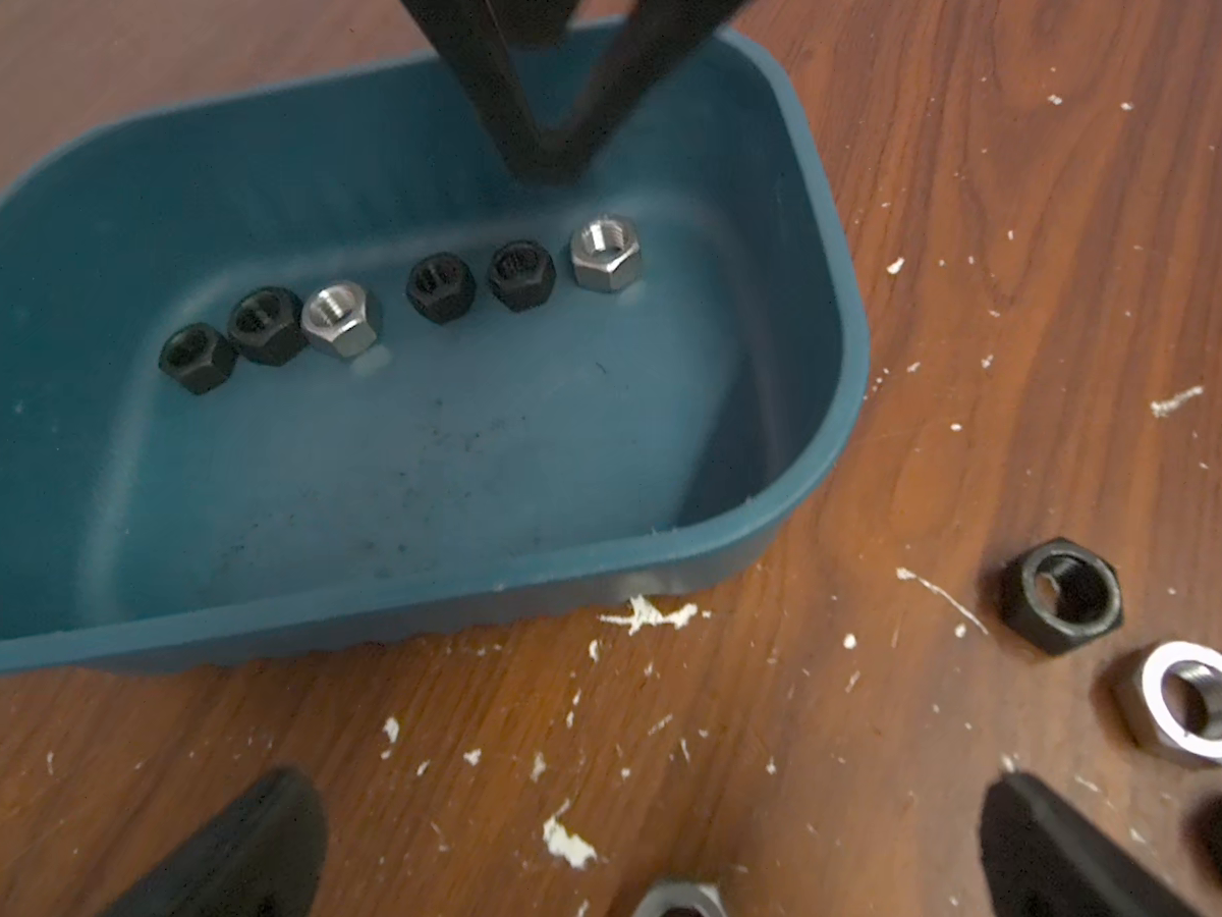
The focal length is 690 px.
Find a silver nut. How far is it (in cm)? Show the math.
Location: (1205, 739)
Opposite edges: (1172, 758), (1208, 649)
Span in the image = √((1208 - 1172)² + (758 - 649)²) = 115 px
Physical span ≈ 2.6 cm
Distance from the camera = focal length × physical span / span in the image = 690 × 2.6 / 115 = 15.6 cm
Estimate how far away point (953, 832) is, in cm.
16.1
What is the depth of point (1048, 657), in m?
0.176
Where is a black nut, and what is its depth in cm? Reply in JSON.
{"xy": [1062, 586], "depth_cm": 18.1}
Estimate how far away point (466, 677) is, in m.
0.191
